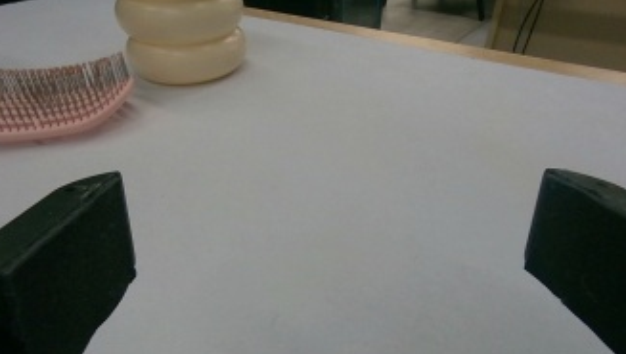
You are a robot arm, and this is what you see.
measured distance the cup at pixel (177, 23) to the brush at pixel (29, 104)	11.7 cm.
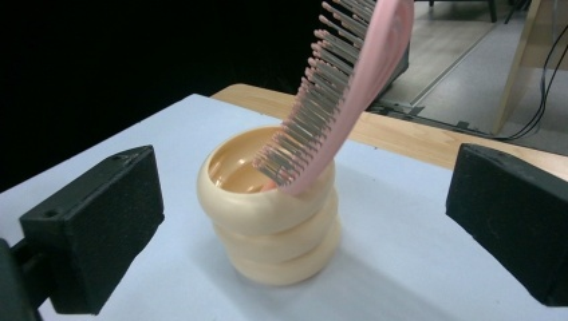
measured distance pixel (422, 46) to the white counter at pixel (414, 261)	269.8 cm.
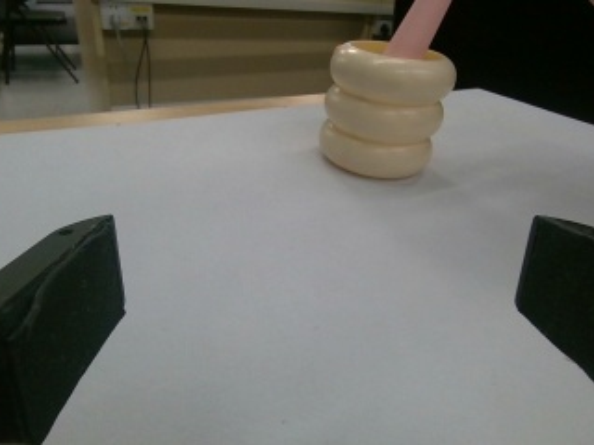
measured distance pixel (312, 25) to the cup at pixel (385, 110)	149.9 cm.
